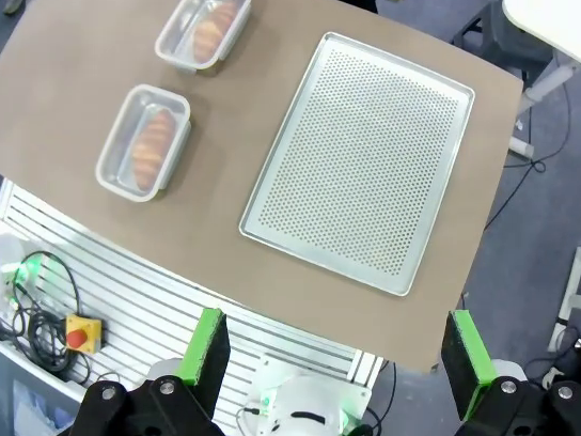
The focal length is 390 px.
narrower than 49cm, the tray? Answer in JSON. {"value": true}
